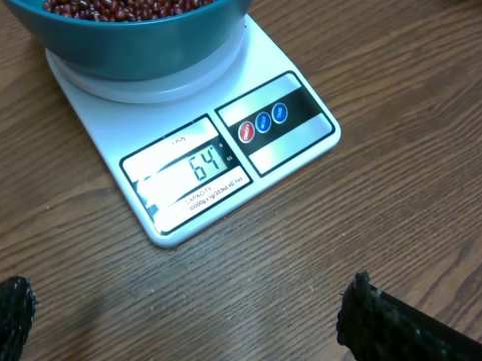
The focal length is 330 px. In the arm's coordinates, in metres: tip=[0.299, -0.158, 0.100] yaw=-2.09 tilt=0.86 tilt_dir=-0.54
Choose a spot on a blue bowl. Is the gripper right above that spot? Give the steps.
Blue bowl: at (142, 50)
Going straight down, the gripper lands at: (185, 309)
Offset right in the image: about -0.023 m
Offset up in the image: about 0.116 m
Image right, in the arm's axes = (cos(yaw), sin(yaw)) = (cos(-2.09), sin(-2.09)) = (-0.496, -0.868)
Image up, in the arm's axes = (-sin(yaw), cos(yaw)) = (0.868, -0.496)
Move = offset right * image right + offset up * image up = -0.023 * (-0.496, -0.868) + 0.116 * (0.868, -0.496) = (0.112, -0.038) m
New position = tip + move = (0.299, -0.158) + (0.112, -0.038) = (0.411, -0.196) m
Length of the move = sqrt(0.112^2 + (-0.038)^2) = 0.118 m
Lined up (within 0.02 m)? 0.118 >= 0.02, so no
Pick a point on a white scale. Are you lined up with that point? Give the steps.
White scale: at (206, 131)
Going straight down, the gripper lands at: (185, 309)
Offset right in the image: about 0.012 m
Offset up in the image: about 0.108 m
Image right, in the arm's axes = (cos(yaw), sin(yaw)) = (cos(-2.09), sin(-2.09)) = (-0.496, -0.868)
Image up, in the arm's axes = (-sin(yaw), cos(yaw)) = (0.868, -0.496)
Move = offset right * image right + offset up * image up = 0.012 * (-0.496, -0.868) + 0.108 * (0.868, -0.496) = (0.088, -0.064) m
New position = tip + move = (0.299, -0.158) + (0.088, -0.064) = (0.387, -0.222) m
Length of the move = sqrt(0.088^2 + (-0.064)^2) = 0.109 m
Lined up (within 0.02 m)? 0.109 >= 0.02, so no
